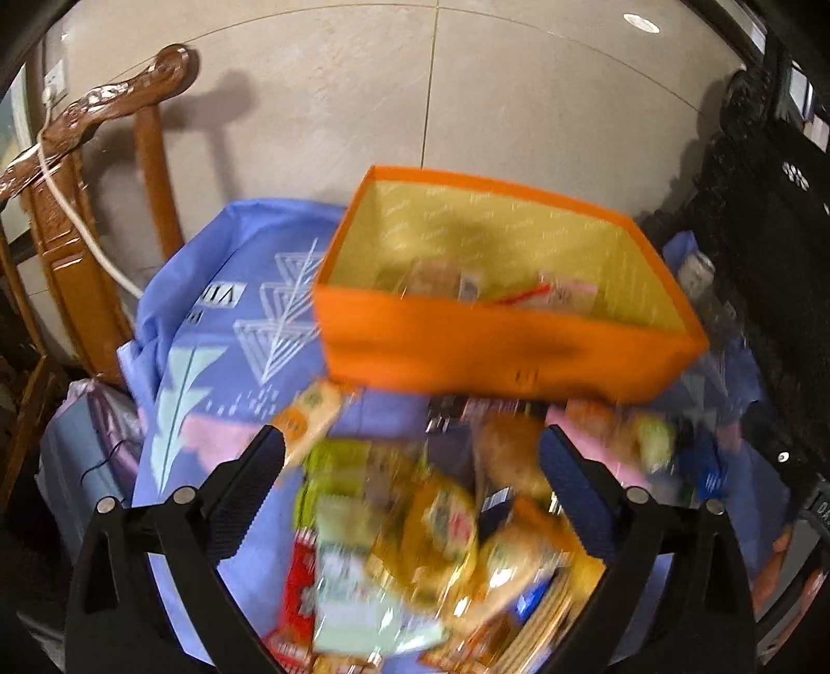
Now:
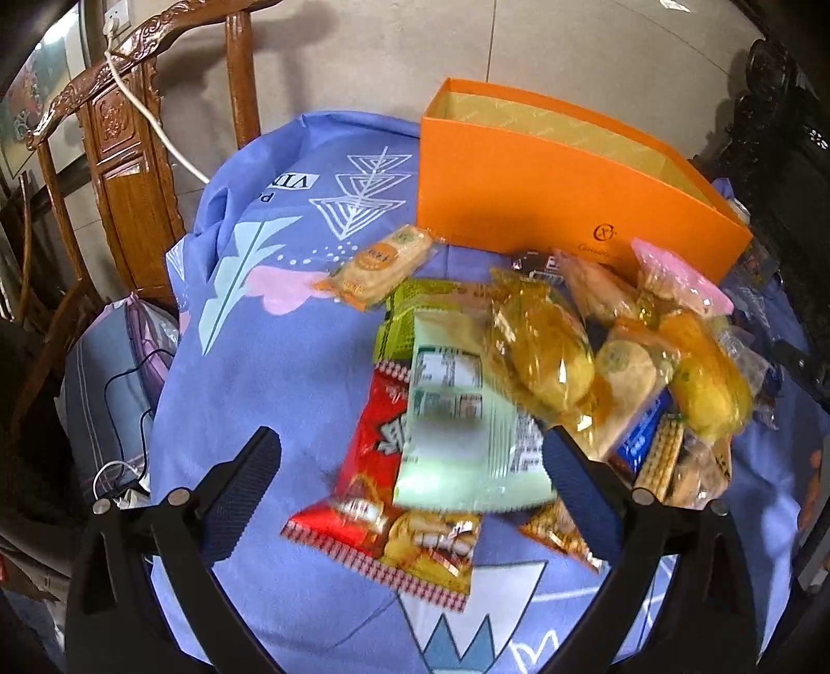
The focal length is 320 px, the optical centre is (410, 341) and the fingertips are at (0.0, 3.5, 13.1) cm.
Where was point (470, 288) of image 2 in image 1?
[379, 454]
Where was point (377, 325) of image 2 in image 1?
[296, 488]
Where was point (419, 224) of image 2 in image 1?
[330, 378]
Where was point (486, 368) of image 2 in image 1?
[376, 564]
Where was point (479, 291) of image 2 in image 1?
[386, 461]
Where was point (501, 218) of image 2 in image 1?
[412, 372]
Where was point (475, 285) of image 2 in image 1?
[385, 450]
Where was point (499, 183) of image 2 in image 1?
[403, 349]
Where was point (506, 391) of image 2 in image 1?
[393, 582]
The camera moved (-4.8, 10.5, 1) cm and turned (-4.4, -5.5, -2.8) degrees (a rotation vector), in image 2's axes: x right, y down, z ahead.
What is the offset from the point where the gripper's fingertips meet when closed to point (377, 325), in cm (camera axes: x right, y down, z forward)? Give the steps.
Match in image 1: (296, 488)
Lens distortion: too large to triangulate
Depth ≈ 22.3 cm
Right of the camera = (x − centre x) × depth / focal length = (377 − 410) × 22.3 / 320 = -2.3 cm
Down from the camera = (y − centre y) × depth / focal length = (325 − 341) × 22.3 / 320 = -1.1 cm
Offset = (right, down, depth) − fingertips = (-2.3, -1.1, 22.3) − (0.0, 3.5, 13.1) = (-2.3, -4.6, 9.2) cm
Between the fingers? no
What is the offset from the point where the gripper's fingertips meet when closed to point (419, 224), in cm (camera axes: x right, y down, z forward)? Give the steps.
Match in image 1: (330, 378)
Lens distortion: small
Corrected for the turn = (330, 378) rotated by (4.4, 5.5, 2.8) degrees = (361, 350)
Parallax in y = 350 − 224 = 126 px
Pixels from centre = 350 − 341 = 9 px
Depth = (focal length × move down − pixels from centre × move ahead) / parallax = (320 × 10.5 − 9 × 1) / 126 = (3360 − 9) / 126 = 3351 / 126 = 26.6 cm
Right of the camera ≈ 0.8 cm
Down from the camera ≈ -10.3 cm
Offset = (right, down, depth) − fingertips = (0.8, -10.3, 26.6) − (0.0, 3.5, 13.1) = (0.8, -13.8, 13.5) cm
Between the fingers? no
